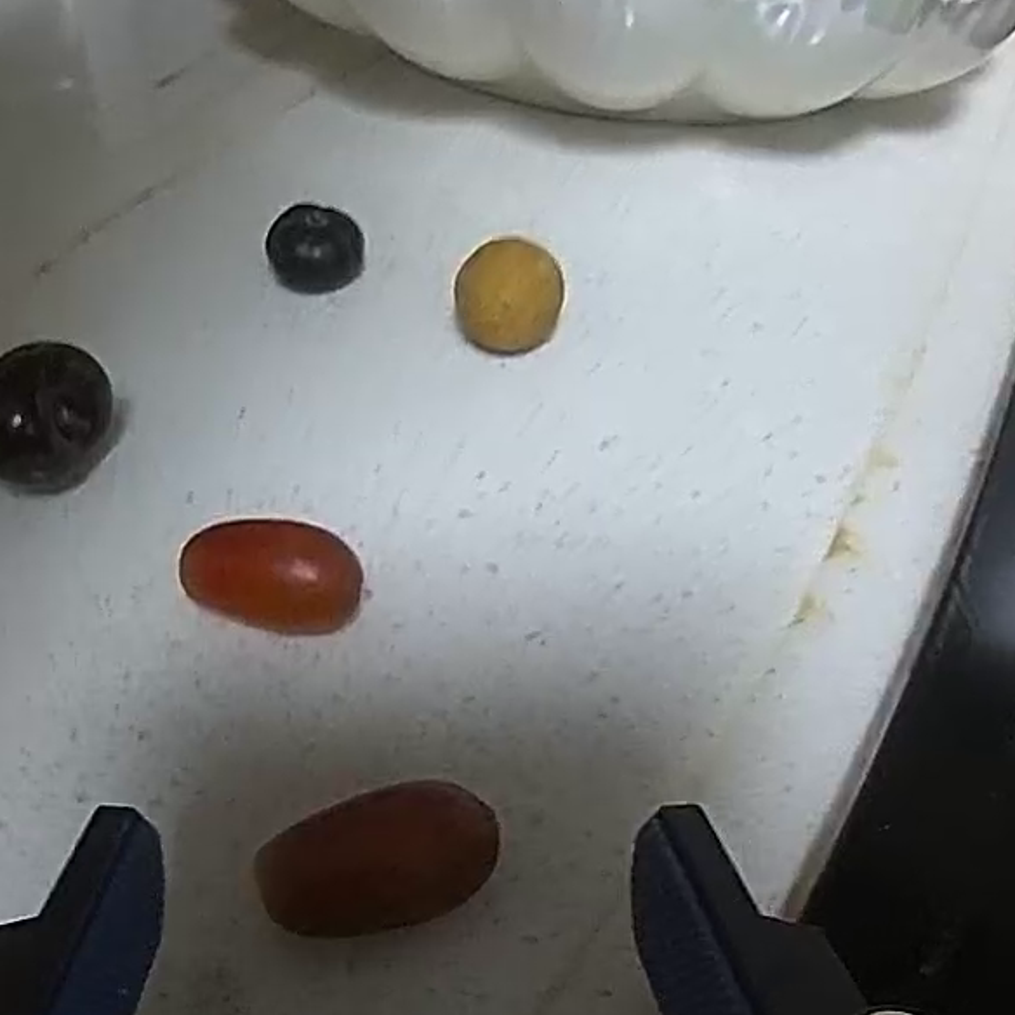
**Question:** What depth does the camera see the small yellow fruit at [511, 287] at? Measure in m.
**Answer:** 0.204

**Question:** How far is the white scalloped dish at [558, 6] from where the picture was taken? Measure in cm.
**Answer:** 22.0

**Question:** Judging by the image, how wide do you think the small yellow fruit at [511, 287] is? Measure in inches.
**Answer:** 0.9

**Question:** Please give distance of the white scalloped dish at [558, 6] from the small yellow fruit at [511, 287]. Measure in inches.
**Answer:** 2.9

